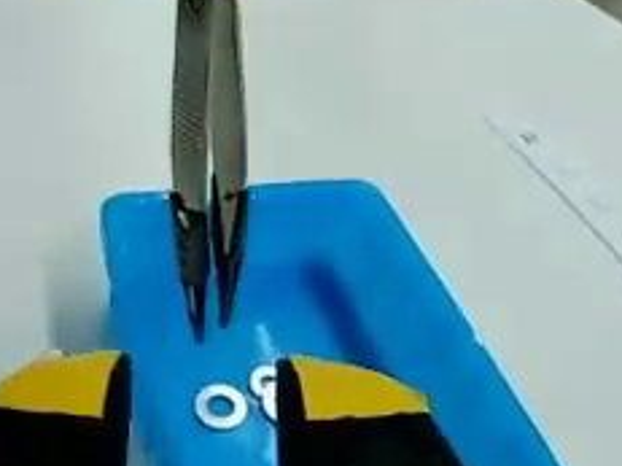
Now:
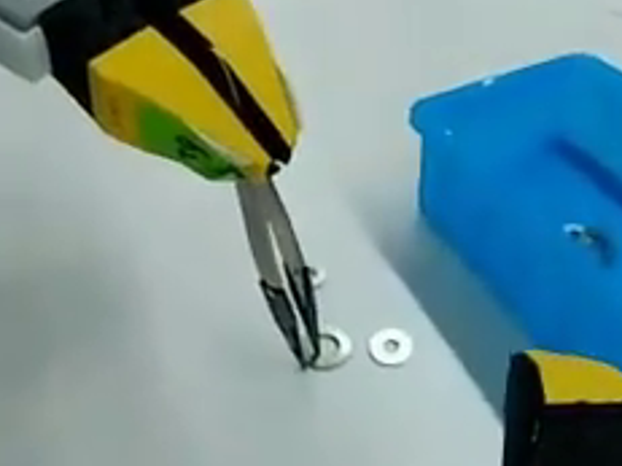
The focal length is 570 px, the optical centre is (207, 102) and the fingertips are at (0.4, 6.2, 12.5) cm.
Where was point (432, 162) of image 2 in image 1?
[113, 266]
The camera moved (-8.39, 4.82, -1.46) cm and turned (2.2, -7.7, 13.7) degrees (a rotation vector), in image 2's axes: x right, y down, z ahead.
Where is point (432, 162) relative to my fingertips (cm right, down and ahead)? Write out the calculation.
In image 1: (113, 266)
Lens distortion: too large to triangulate
Estimated depth ≈ 22.2 cm
Right of the camera ≈ 9.3 cm
Down from the camera ≈ 2.5 cm
Offset = (right, down, depth) − fingertips = (9.3, 2.5, 22.2) − (0.4, 6.2, 12.5) = (8.9, -3.7, 9.7) cm
Between the fingers? no
